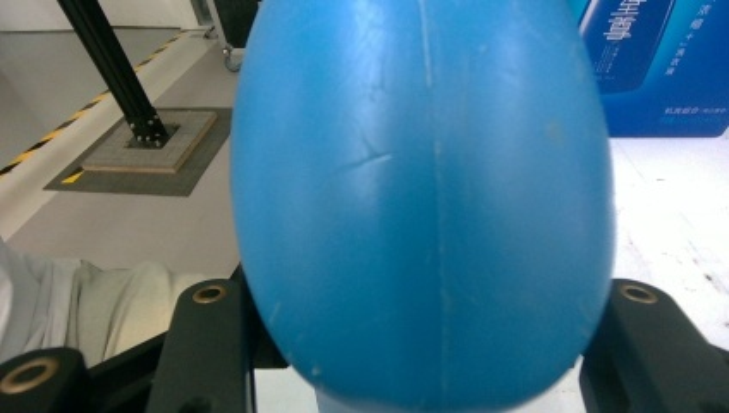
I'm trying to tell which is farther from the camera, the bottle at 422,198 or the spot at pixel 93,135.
the spot at pixel 93,135
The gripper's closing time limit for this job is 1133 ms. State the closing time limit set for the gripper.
The gripper's closing time limit is 1133 ms.
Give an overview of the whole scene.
A large, smooth blue plastic object fills the middle of the view, between the black fingers of a gripper. Behind it are a blue box with white printed characters on a white surface and, to the left, a grey floor with a black post on a base. Some light-coloured fabric is visible at the lower left.
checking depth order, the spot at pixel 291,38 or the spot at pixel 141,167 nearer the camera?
the spot at pixel 291,38
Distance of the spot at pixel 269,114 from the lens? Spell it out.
six centimetres
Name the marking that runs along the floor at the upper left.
Black and yellow diagonal stripes
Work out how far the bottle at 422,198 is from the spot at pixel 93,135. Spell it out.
one hundred ninety-eight centimetres
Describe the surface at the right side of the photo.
It is a white tabletop-like surface with some dark scuffs and specks.
